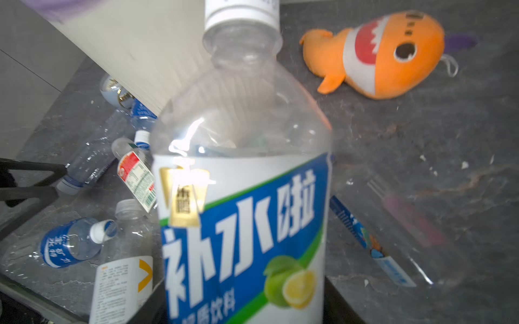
<question>the orange plush shark, width
A rough figure will do. Answer in a sentence.</question>
<answer>The real-world width of the orange plush shark is close to 11 cm.</answer>
